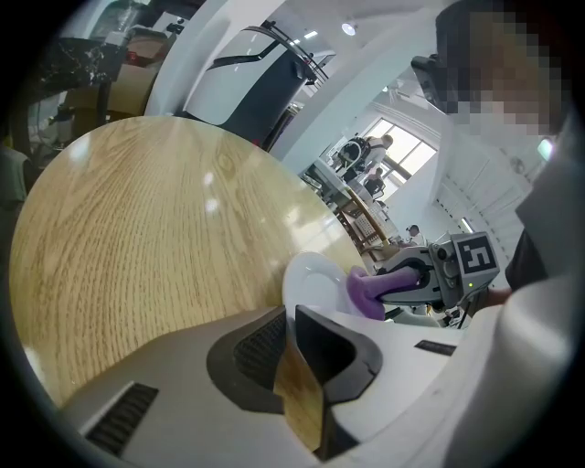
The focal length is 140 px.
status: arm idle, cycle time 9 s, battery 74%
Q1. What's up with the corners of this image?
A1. black, from fisheye vignetting

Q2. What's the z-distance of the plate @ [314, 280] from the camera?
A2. about 0.167 m

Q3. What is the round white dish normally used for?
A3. serving food

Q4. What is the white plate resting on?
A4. the round wooden table

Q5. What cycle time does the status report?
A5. 9 s

